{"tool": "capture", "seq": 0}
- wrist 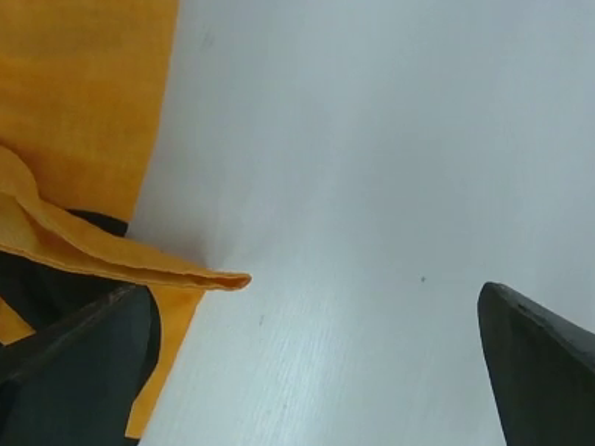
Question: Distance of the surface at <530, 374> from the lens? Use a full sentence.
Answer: The distance from the camera to the surface at <530, 374> is 112 mm.

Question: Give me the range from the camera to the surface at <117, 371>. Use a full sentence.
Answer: The depth of the surface at <117, 371> is 127 mm.

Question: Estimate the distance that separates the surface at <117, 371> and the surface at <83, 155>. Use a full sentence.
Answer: The distance from the surface at <117, 371> to the surface at <83, 155> is 260 mm.

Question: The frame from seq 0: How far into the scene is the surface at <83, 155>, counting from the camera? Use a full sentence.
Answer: The range from the camera to the surface at <83, 155> is 358 mm.

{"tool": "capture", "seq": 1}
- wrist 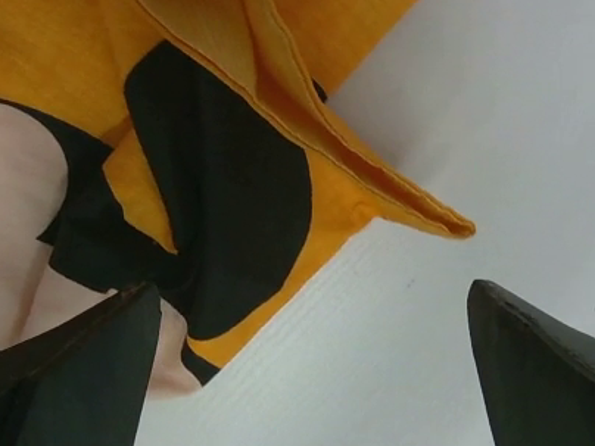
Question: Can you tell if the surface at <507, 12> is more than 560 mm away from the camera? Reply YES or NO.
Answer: NO

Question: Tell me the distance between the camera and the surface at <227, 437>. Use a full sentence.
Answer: Measured from the camera, the surface at <227, 437> is 317 mm away.

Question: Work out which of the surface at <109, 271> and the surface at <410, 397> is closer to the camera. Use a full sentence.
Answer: Between the surface at <109, 271> and the surface at <410, 397>, the one closer to the camera is the surface at <109, 271>.

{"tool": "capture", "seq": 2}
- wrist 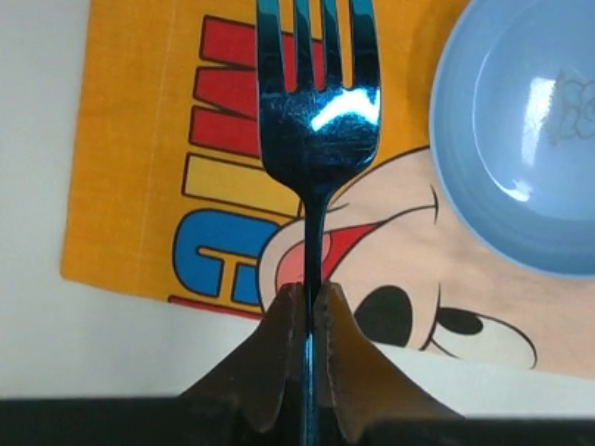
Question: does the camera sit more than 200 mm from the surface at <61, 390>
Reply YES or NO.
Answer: YES

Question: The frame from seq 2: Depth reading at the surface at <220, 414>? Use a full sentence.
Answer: The range from the camera to the surface at <220, 414> is 38 mm.

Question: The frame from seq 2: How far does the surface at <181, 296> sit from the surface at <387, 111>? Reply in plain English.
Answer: Straight-line distance, the surface at <387, 111> to the surface at <181, 296>: 175 mm.

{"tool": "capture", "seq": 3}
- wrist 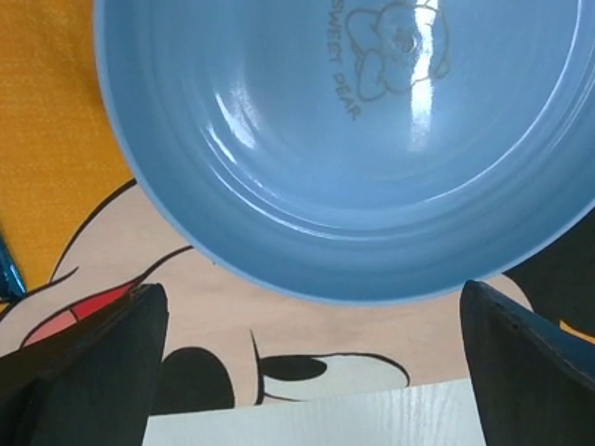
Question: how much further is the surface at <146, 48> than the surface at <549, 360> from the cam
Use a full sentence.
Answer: The front-to-back separation from the surface at <549, 360> back to the surface at <146, 48> is 88 mm.

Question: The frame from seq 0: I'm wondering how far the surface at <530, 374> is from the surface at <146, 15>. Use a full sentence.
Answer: The surface at <146, 15> and the surface at <530, 374> are 335 mm apart.

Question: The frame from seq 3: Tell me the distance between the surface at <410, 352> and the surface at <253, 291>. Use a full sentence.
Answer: The actual distance between the surface at <410, 352> and the surface at <253, 291> is close to 87 mm.

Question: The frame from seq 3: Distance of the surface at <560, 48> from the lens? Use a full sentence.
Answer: The range from the camera to the surface at <560, 48> is 211 mm.

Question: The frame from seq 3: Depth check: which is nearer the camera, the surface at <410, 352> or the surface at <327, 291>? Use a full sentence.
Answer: Looking at the surface at <410, 352> and the surface at <327, 291>, the camera sits closer to the surface at <327, 291>.

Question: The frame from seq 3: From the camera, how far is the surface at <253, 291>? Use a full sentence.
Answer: From the lens, the surface at <253, 291> is about 250 mm away.

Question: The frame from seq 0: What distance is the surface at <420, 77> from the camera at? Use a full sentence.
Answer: The distance between the lens and the surface at <420, 77> is 435 mm.

